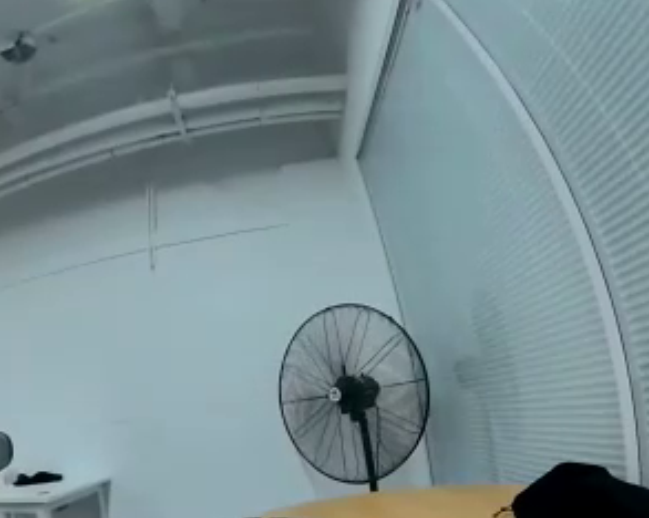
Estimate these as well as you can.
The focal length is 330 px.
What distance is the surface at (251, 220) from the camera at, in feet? 6.9 ft
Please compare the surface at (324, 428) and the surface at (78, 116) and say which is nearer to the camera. the surface at (324, 428)
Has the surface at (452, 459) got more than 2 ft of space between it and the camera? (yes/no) yes
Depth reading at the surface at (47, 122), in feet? 6.8 ft
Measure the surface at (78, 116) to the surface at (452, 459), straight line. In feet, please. 10.5 ft
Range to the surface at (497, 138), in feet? 3.0 ft
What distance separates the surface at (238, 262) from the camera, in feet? 6.5 ft
